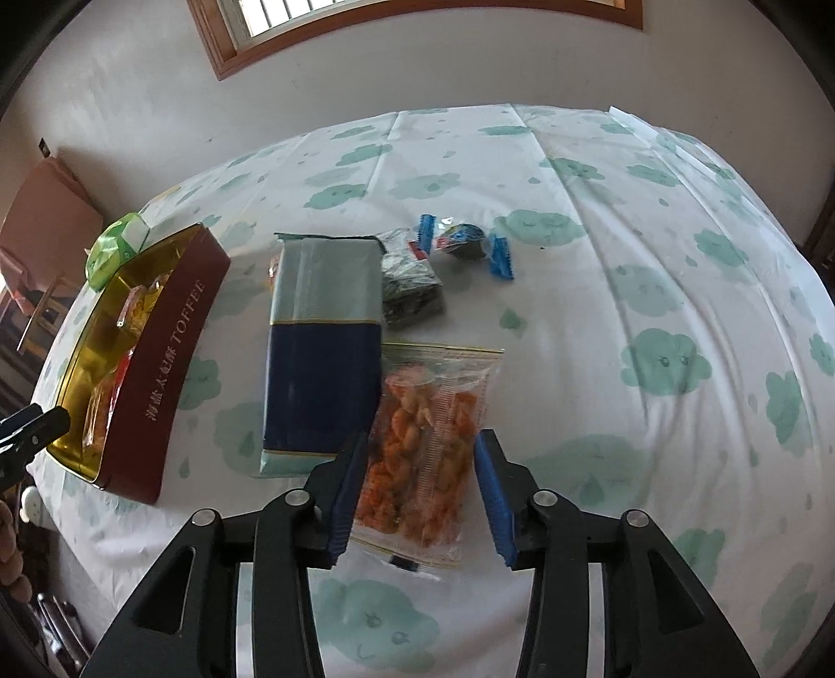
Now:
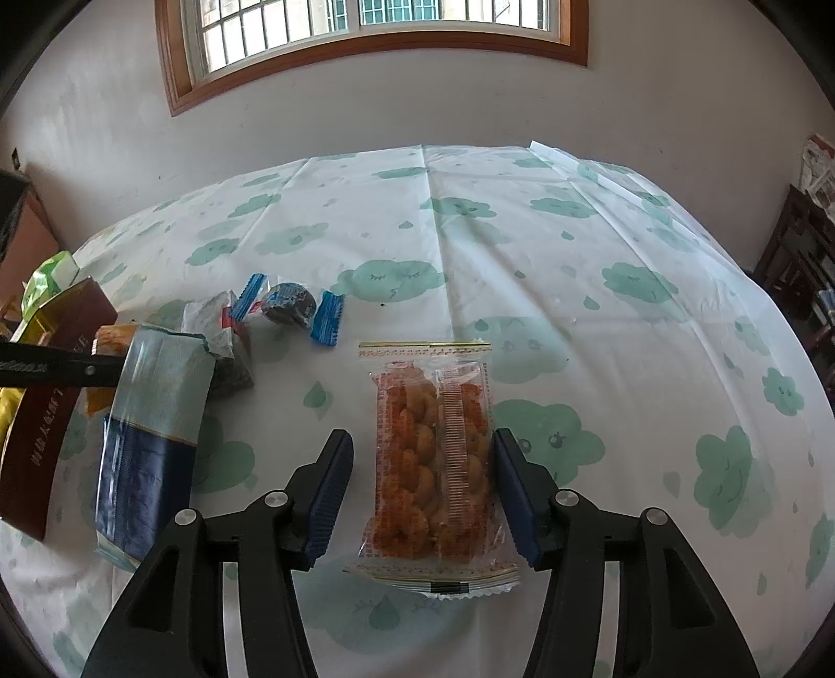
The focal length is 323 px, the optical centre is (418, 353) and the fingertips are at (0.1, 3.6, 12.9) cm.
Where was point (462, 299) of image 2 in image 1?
[602, 248]
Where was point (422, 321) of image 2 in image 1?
[579, 264]
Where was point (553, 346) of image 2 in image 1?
[672, 292]
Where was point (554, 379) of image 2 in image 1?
[676, 316]
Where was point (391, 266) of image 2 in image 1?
[537, 216]
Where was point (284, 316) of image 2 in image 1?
[469, 252]
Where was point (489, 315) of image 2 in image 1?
[625, 263]
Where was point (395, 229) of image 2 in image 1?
[526, 183]
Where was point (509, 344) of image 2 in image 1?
[643, 287]
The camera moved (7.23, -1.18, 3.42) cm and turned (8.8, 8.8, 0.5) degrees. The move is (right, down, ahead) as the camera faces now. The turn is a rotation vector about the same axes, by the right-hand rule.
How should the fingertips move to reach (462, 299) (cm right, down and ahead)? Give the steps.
Match in image 1: (602, 248)
Lens distortion: too large to triangulate
Estimated depth ≈ 18.5 cm
Right of the camera = (x − centre x) × depth / focal length = (462 − 418) × 18.5 / 323 = 2.5 cm
Down from the camera = (y − centre y) × depth / focal length = (299 − 353) × 18.5 / 323 = -3.1 cm
From the fingertips = (right, down, depth) − fingertips = (2.5, -3.1, 18.5) − (0.1, 3.6, 12.9) = (2.4, -6.7, 5.6) cm
If I closed now, would that point be between the fingertips? no
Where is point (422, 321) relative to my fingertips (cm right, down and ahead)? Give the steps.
Match in image 1: (579, 264)
Lens distortion: too large to triangulate
Estimated depth ≈ 17.5 cm
Right of the camera = (x − centre x) × depth / focal length = (422 − 418) × 17.5 / 323 = 0.2 cm
Down from the camera = (y − centre y) × depth / focal length = (321 − 353) × 17.5 / 323 = -1.7 cm
From the fingertips = (right, down, depth) − fingertips = (0.2, -1.7, 17.5) − (0.1, 3.6, 12.9) = (0.1, -5.3, 4.6) cm
If I closed now, would that point be between the fingertips? no
